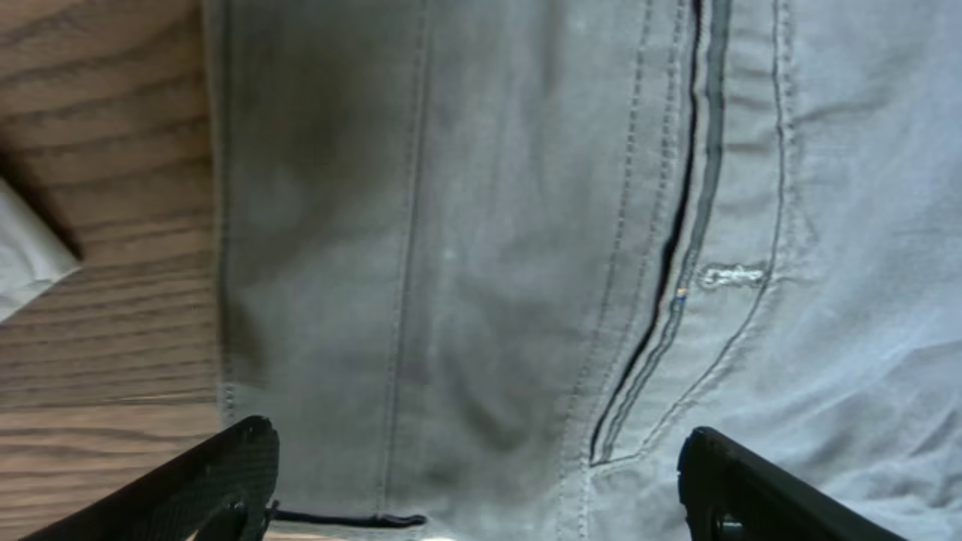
the grey cloth located at <592, 223> left or right of hand = right
the grey cloth located at <592, 223> ahead of fingertips along the gripper's pointing direction (cm) = 6.1
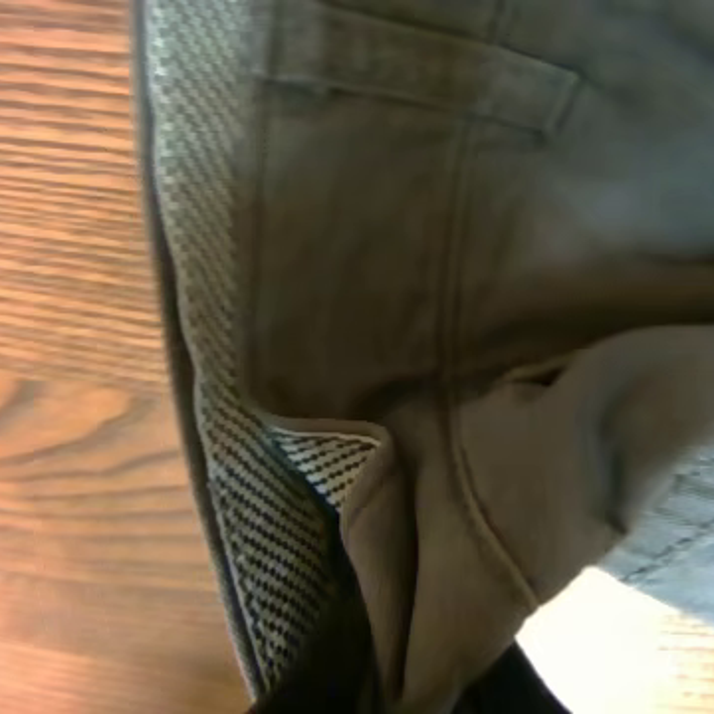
the grey fabric located at <594, 334> left or right of hand = right
the grey fabric located at <594, 334> ahead of fingertips along the gripper's pointing direction (cm) = 5.0
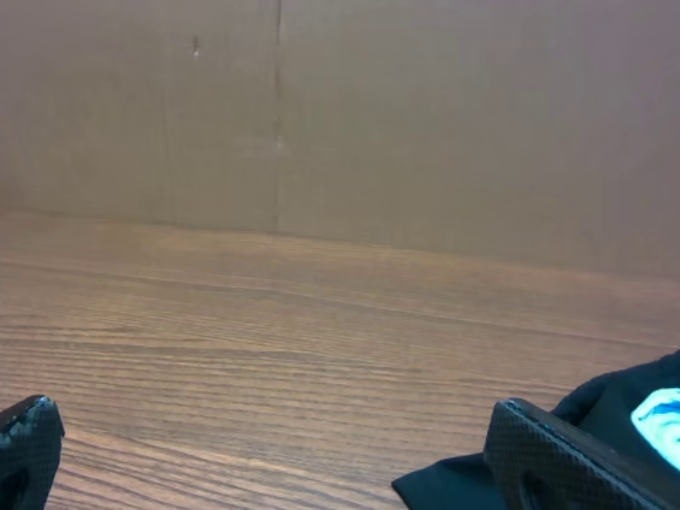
the black garment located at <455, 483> left or right of hand = right
the black garment ahead of fingertips along the gripper's pointing direction (cm) = 13.1
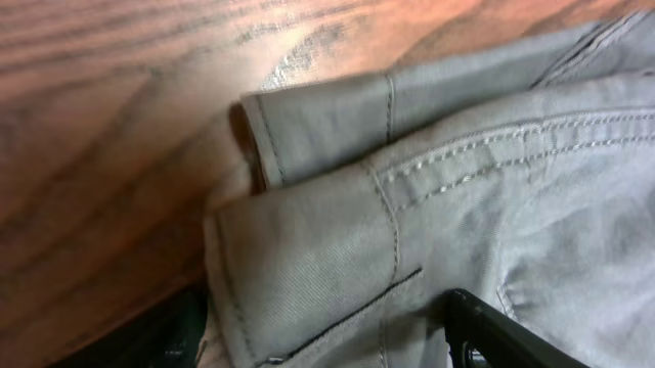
the grey fabric located at <498, 208> left or right of hand = right
the grey fabric located at <498, 208> ahead of fingertips along the gripper's pointing direction (cm) = 2.3
